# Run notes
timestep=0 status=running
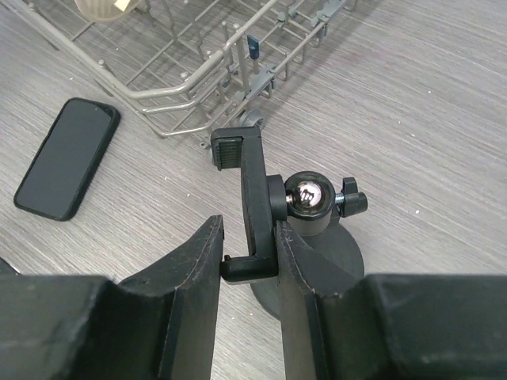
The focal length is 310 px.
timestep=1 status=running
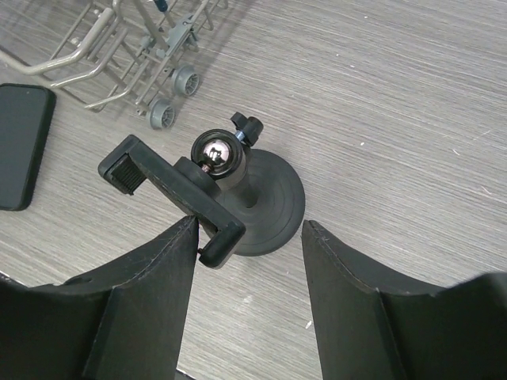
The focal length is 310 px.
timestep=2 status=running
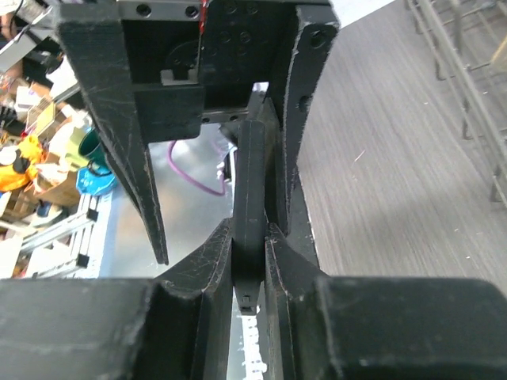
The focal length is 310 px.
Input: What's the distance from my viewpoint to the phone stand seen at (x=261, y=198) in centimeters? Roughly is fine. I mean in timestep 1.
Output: 32cm
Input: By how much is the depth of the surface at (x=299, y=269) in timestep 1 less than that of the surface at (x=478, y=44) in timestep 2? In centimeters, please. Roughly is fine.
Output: 15cm
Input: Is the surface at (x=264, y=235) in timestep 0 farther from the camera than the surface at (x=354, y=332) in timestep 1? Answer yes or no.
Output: yes
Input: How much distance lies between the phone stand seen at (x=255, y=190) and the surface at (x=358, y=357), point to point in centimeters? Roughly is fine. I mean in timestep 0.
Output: 10cm
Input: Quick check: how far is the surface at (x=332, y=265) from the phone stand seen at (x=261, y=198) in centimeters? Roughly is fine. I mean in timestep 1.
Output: 23cm
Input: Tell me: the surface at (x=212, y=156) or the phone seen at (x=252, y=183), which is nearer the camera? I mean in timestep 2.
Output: the phone seen at (x=252, y=183)
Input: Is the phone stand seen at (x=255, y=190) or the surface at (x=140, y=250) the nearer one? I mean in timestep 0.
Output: the phone stand seen at (x=255, y=190)
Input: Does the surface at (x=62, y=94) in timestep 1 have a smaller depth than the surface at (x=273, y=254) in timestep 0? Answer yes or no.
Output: no
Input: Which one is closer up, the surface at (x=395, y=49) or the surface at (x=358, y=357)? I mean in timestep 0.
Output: the surface at (x=358, y=357)
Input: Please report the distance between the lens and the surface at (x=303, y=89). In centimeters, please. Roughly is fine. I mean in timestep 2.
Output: 16cm
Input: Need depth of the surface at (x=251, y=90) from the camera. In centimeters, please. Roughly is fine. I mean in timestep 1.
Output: 35cm
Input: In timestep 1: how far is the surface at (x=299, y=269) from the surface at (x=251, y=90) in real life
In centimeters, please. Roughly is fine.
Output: 20cm
